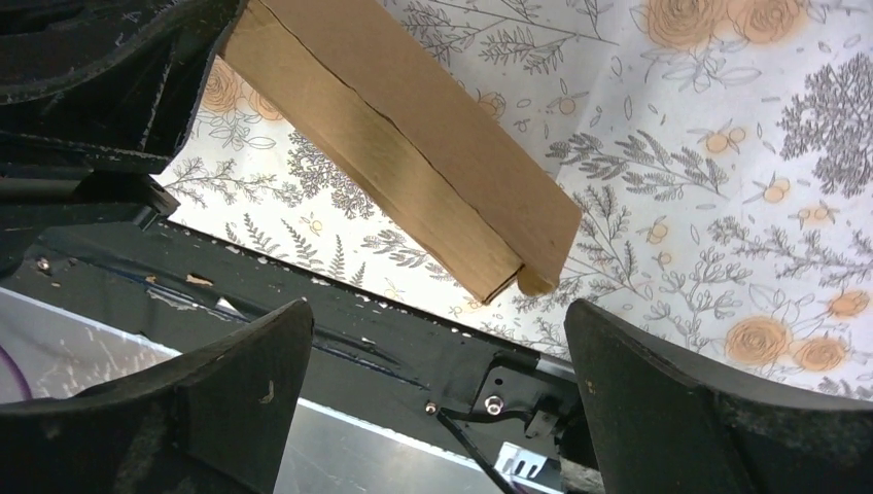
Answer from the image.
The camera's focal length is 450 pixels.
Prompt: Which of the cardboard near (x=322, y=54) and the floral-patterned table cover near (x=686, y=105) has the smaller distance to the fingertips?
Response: the cardboard

